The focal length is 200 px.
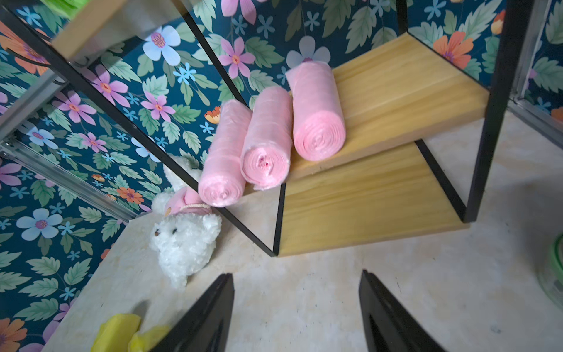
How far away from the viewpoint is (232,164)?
201 millimetres

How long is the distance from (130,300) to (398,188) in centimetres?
62.6

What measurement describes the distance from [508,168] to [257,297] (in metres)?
0.412

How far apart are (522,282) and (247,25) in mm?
508

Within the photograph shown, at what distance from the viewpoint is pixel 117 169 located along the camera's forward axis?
2.063 feet

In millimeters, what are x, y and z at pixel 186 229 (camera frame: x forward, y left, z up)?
(382, 203, -105)

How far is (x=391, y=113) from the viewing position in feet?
0.629

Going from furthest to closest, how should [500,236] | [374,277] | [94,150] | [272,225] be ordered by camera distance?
[94,150] > [272,225] > [500,236] > [374,277]

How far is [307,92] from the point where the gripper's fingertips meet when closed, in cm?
16.1

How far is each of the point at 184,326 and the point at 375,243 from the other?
281 millimetres

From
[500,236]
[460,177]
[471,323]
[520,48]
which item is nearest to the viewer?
[520,48]

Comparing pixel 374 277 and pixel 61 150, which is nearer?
pixel 374 277

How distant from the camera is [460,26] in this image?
1.136ft

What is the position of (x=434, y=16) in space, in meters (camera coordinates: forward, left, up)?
(0.341, -0.249, 0.251)

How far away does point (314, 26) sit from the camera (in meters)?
0.361

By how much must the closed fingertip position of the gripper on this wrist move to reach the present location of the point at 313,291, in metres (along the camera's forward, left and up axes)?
(0.195, -0.029, -0.113)

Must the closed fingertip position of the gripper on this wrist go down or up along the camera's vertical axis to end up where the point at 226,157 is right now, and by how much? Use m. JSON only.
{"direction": "up", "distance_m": 0.065}

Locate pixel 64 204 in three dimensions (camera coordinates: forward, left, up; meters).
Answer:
(0.648, 0.747, -0.101)

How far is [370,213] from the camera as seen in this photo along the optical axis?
316 millimetres

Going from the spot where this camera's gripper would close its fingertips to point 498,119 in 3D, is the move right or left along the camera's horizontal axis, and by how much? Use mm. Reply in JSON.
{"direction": "right", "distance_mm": 155}

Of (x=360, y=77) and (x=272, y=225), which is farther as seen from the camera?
(x=272, y=225)

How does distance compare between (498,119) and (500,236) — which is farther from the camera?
(500,236)

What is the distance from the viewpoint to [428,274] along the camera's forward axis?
24.1cm

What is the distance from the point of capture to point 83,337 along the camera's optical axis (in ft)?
1.490

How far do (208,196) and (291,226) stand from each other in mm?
205

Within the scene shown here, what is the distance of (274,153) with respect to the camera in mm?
180

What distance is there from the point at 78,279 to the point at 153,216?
10.99 inches
